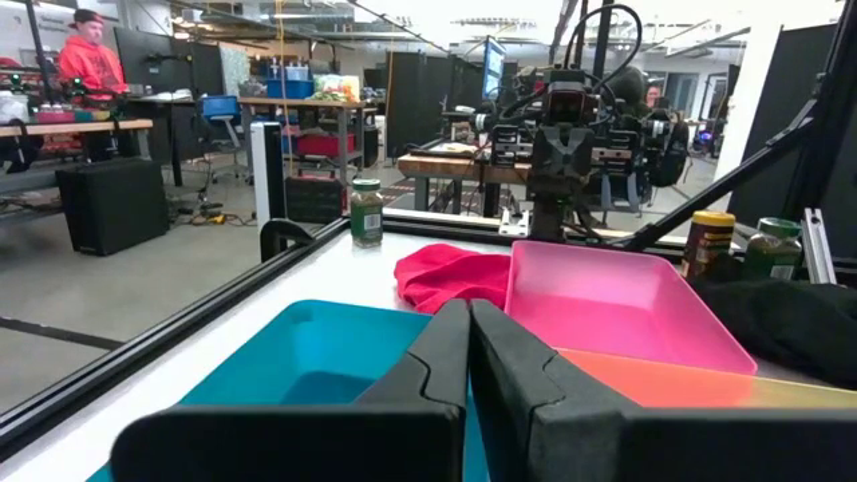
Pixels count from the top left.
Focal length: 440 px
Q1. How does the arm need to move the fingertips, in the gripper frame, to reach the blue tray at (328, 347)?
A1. Approximately 10.8 cm left, 17.5 cm down and 25.3 cm forward.

